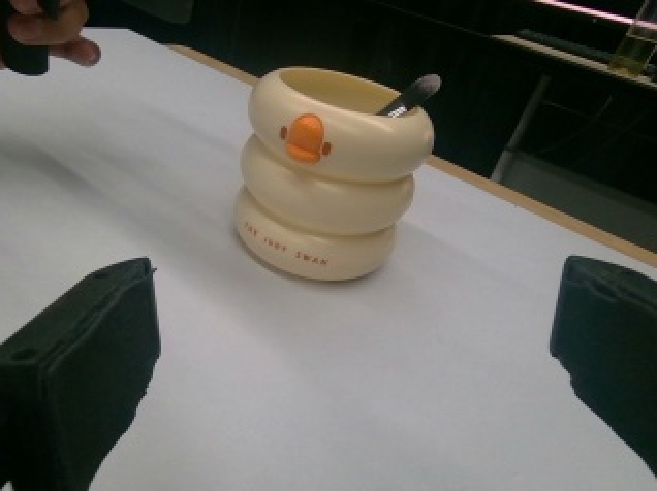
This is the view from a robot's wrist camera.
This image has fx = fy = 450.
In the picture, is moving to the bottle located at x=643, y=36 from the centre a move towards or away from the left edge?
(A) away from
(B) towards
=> (A) away from
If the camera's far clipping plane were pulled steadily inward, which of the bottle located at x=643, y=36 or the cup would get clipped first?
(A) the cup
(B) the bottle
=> (B) the bottle
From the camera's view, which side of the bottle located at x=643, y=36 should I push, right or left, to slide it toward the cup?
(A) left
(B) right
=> (B) right
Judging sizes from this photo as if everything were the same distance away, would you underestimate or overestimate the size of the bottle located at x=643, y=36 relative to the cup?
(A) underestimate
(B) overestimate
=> (A) underestimate
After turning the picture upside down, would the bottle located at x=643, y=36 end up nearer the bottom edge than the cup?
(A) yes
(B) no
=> (A) yes
